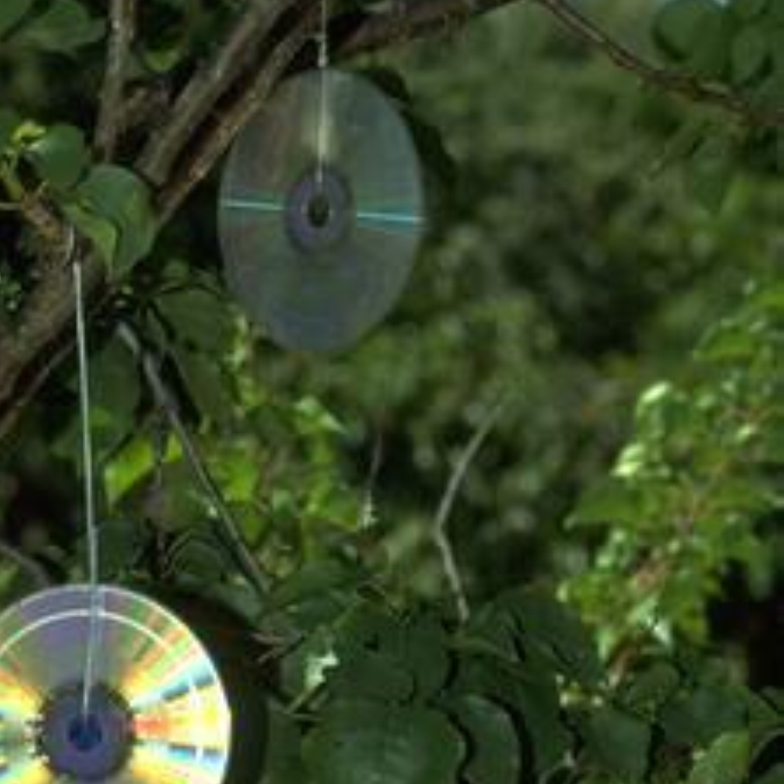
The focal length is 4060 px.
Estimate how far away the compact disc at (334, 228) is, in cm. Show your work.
Edge pixels: (326, 66), (324, 354)
True size ≈ 12.8 cm
Apparent size = √((326 - 324)² + (354 - 66)²) = 288 px
Distance = focal length × true size / apparent size = 4060 × 12.8 / 288 = 180.4 cm
